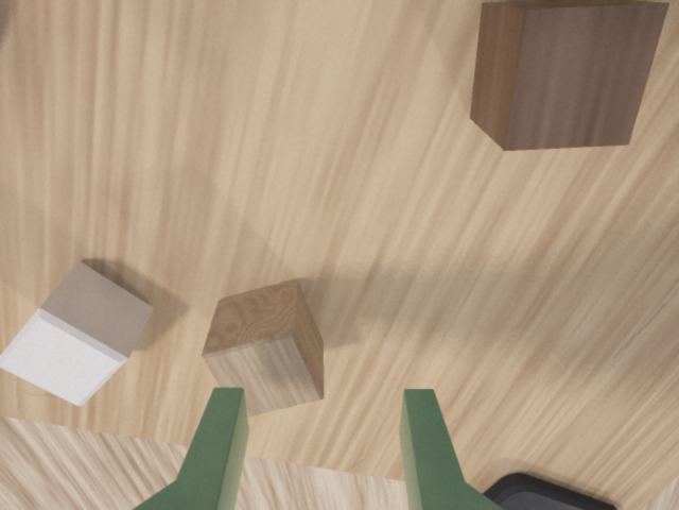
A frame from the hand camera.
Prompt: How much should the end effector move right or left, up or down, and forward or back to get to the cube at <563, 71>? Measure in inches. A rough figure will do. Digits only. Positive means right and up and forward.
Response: (+2, +3, +1)

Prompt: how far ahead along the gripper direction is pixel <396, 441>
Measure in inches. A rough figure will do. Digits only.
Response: 2

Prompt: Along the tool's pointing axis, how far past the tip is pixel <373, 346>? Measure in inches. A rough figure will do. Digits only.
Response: 2

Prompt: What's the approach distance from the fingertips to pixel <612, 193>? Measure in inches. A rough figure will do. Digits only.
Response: 2

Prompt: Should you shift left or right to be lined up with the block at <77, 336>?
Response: left

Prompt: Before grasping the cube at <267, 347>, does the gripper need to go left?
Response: yep

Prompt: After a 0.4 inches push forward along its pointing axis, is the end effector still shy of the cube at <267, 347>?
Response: yep

